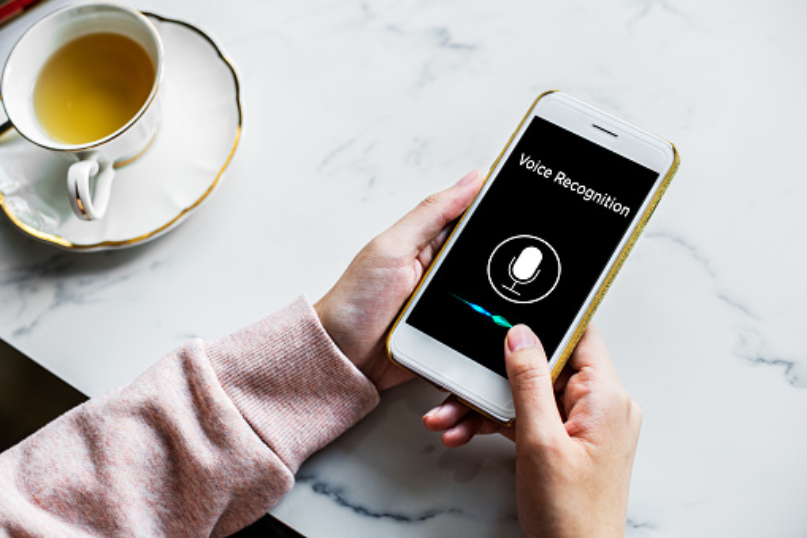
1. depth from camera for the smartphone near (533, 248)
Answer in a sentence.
From where the picture was taken, the smartphone near (533, 248) is about 50.0 cm away.
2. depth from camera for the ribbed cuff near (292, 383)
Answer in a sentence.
From where the picture was taken, the ribbed cuff near (292, 383) is about 50.7 cm away.
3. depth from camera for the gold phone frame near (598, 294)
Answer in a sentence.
From where the picture was taken, the gold phone frame near (598, 294) is about 49.2 cm away.
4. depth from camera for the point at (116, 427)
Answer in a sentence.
From where the picture was taken, the point at (116, 427) is about 49.6 cm away.
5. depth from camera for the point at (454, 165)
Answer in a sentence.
From where the picture was taken, the point at (454, 165) is about 54.8 cm away.
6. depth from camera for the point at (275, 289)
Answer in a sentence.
From where the picture was taken, the point at (275, 289) is about 54.0 cm away.
